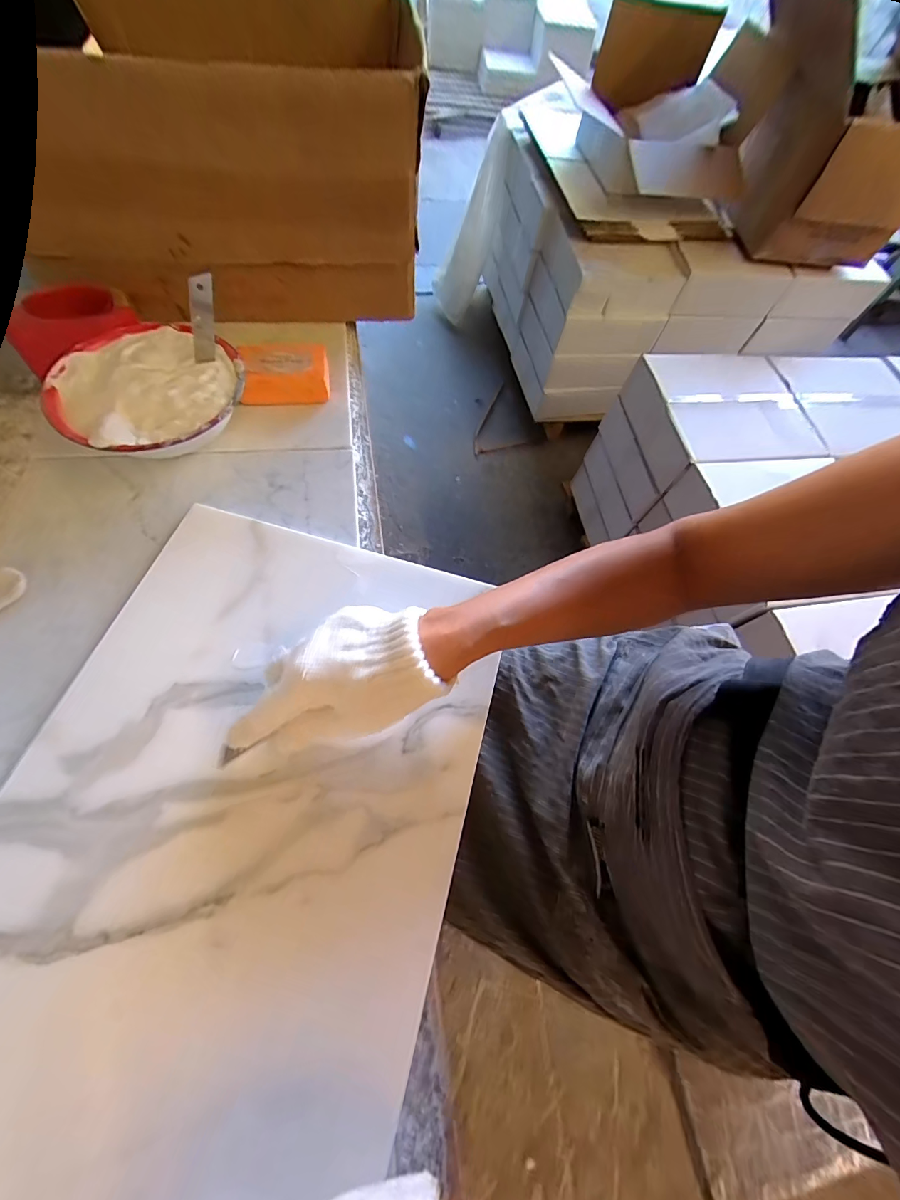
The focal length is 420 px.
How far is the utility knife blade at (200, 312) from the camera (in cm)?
38.5
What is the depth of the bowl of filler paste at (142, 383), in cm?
41.5
